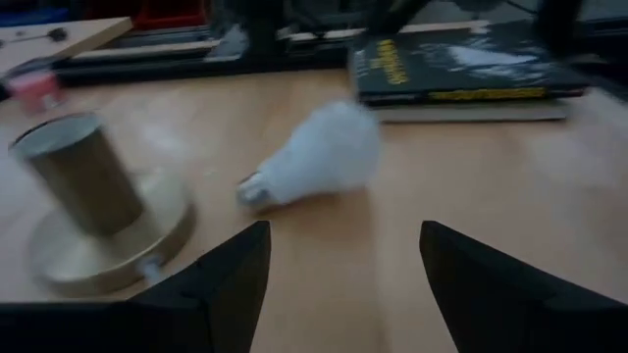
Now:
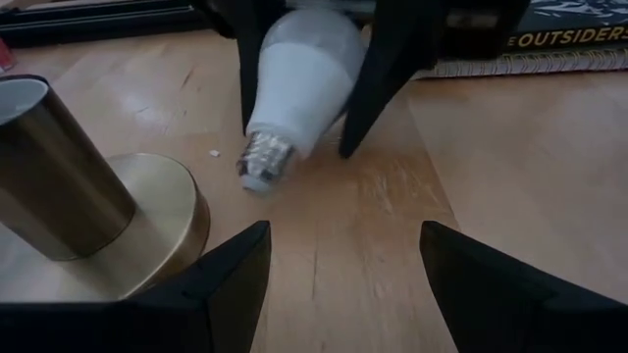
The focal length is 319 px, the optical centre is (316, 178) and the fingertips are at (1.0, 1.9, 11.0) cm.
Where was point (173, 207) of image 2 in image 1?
[169, 208]
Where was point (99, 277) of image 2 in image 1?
[115, 249]
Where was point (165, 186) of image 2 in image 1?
[166, 194]
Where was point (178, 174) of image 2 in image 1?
[177, 186]
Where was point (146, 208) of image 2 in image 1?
[151, 208]
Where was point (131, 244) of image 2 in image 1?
[138, 230]
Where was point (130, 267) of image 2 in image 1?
[136, 244]
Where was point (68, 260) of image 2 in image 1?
[95, 237]
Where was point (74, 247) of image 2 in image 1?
[102, 228]
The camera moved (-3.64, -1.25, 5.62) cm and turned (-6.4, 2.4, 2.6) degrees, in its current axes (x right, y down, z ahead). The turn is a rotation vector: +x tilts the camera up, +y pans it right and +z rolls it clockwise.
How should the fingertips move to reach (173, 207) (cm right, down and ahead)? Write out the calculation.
In image 1: (169, 208)
Lens distortion: small
Without the rotation = (169, 208) rotated by (6.4, -2.4, -2.6) degrees = (154, 180)
Shift in y = 180 - 207 = -27 px
Pixels from centre = 180 - 178 = 2 px
Depth = (focal length · move down - pixels from centre · move ahead) / shift = (319 · (-1.25) - 2 · 5.62) / (-27) = (-398.75 - 11.24) / (-27) = -409.99 / (-27) = 15.2 cm
Right of the camera = (x - centre x) · depth / focal length = (173 - 316) · 15.2 / 319 = -6.8 cm
Down from the camera = (y - centre y) · depth / focal length = (207 - 178) · 15.2 / 319 = 1.4 cm
Offset = (right, down, depth) - fingertips = (-6.8, 1.4, 15.2) - (1.0, 1.9, 11.0) = (-7.8, -0.5, 4.2) cm
Between the fingers? no
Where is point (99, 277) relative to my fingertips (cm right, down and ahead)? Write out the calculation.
In image 1: (115, 249)
Lens distortion: small
Without the rotation = (115, 249) rotated by (6.4, -2.4, -2.6) degrees = (103, 223)
Shift in y = 223 - 277 = -54 px
Pixels from centre = 223 - 178 = 45 px
Depth = (focal length · move down - pixels from centre · move ahead) / shift = (319 · (-1.25) - 45 · 5.62) / (-54) = (-398.75 - 252.9) / (-54) = -651.65 / (-54) = 12.1 cm
Right of the camera = (x - centre x) · depth / focal length = (99 - 316) · 12.1 / 319 = -8.2 cm
Down from the camera = (y - centre y) · depth / focal length = (277 - 178) · 12.1 / 319 = 3.8 cm
Offset = (right, down, depth) - fingertips = (-8.2, 3.8, 12.1) - (1.0, 1.9, 11.0) = (-9.2, 1.9, 1.1) cm
Between the fingers? no
